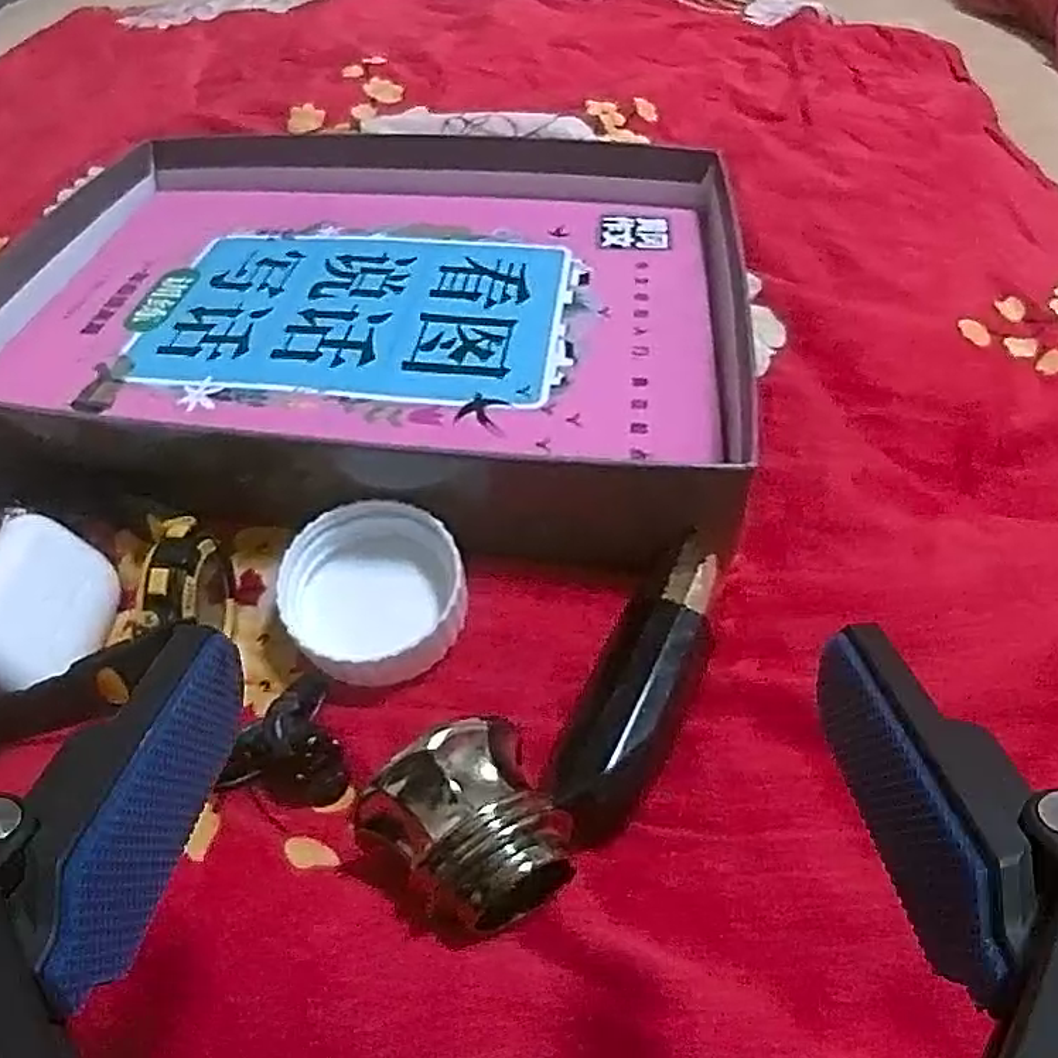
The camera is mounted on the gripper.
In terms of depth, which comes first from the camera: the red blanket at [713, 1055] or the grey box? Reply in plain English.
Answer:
The red blanket is the nearer one.
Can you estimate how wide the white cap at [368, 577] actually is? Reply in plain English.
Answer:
0.051m
